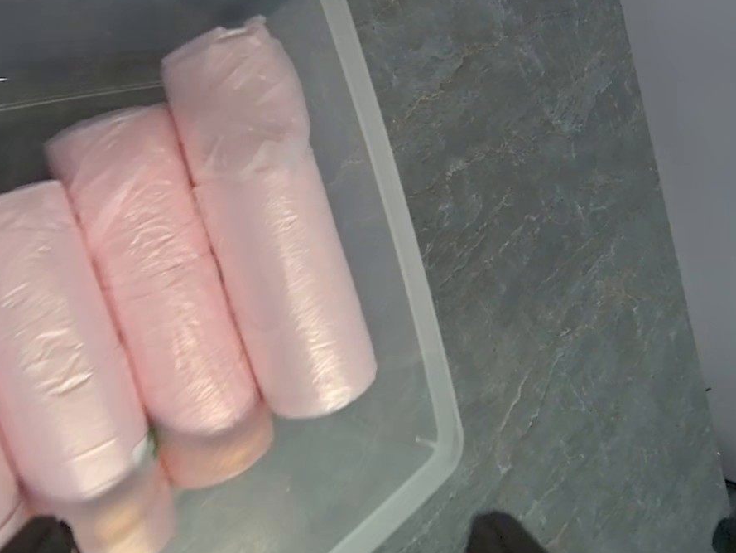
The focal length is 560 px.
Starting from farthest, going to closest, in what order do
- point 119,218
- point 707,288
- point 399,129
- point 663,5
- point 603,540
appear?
point 707,288, point 663,5, point 603,540, point 399,129, point 119,218

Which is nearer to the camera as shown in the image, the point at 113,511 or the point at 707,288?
the point at 113,511

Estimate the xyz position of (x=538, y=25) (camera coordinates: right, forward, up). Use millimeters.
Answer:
(118, 420, 170)

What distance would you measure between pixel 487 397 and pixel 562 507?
4.17 inches

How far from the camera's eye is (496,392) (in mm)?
378

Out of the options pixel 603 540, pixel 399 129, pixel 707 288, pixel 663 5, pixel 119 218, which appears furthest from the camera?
pixel 707 288

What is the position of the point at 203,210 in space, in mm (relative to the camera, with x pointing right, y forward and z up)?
(-57, 184, 21)

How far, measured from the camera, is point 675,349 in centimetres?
53.8

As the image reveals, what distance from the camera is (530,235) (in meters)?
0.406

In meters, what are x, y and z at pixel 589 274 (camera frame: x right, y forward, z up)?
(0.158, 0.454, 0.004)

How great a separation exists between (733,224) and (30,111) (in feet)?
1.786

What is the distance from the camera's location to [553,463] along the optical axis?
1.362 ft

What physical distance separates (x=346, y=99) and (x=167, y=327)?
0.102m

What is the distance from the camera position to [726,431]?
0.613 metres

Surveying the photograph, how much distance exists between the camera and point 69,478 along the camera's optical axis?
164mm

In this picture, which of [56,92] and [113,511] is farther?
[56,92]

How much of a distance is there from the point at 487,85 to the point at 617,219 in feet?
0.555

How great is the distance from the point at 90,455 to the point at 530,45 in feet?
1.240

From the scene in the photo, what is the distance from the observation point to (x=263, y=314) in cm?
19.0

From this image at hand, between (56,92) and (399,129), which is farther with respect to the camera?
(399,129)

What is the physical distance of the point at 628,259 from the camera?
0.491 metres

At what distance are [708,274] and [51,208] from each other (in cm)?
55.9

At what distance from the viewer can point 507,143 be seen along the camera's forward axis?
39.3 cm
